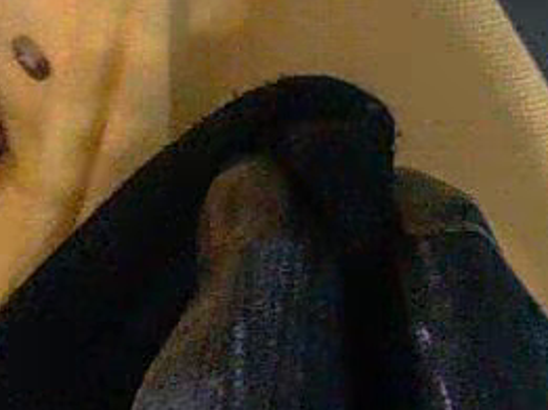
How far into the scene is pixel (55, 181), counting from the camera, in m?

0.133

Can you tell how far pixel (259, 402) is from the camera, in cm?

6.2

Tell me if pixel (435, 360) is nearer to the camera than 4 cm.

no

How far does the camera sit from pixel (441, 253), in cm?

6.8

